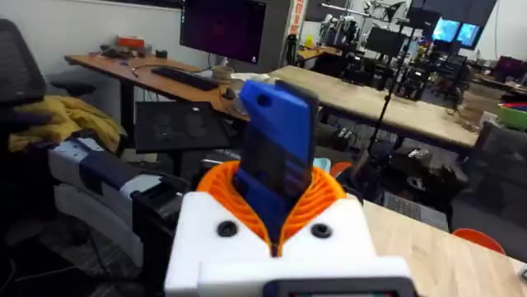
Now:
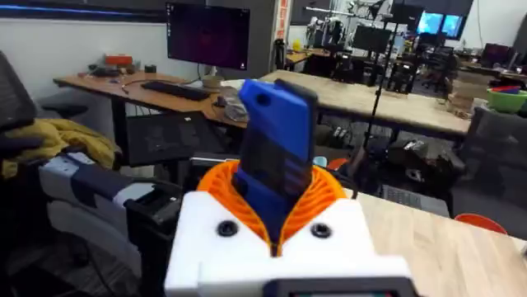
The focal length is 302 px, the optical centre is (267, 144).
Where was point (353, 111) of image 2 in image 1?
[360, 114]
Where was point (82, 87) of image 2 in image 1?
[93, 67]
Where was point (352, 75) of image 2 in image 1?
[363, 77]
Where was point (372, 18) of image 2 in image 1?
[388, 20]
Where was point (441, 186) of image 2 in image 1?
[443, 198]
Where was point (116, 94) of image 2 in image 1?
[126, 77]
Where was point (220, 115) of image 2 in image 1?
[227, 108]
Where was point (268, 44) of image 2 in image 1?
[281, 38]
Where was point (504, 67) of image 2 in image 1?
[516, 81]
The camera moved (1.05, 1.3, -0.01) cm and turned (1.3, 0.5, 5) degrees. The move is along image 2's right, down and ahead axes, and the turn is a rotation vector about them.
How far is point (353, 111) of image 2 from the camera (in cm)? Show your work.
Match in image 1: (360, 114)
Lens distortion: small
Without the rotation = (360, 114) rotated by (-1.3, -0.5, -5) degrees = (354, 113)
Parallax in y = 113 - 111 = 2 px, too small to triangulate
Estimated depth ≈ 195.7 cm
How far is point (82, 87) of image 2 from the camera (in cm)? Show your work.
Match in image 1: (93, 67)
Lens distortion: small
Without the rotation = (93, 67) rotated by (-1.3, -0.5, -5) degrees = (85, 89)
Parallax in x = 85 - 82 = 3 px, too small to triangulate
Estimated depth ≈ 170.5 cm
